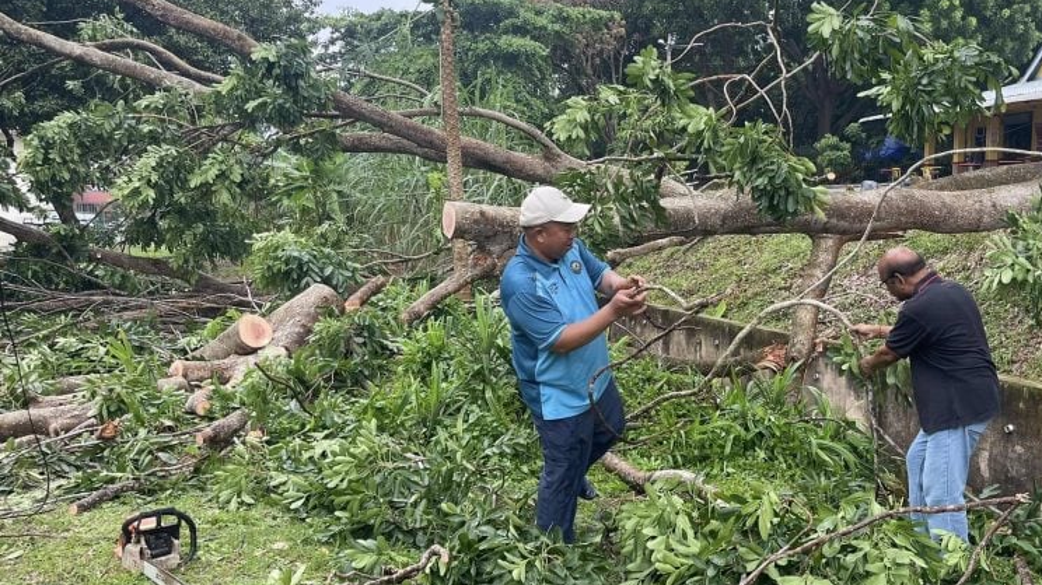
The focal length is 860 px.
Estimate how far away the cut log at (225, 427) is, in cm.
550.8
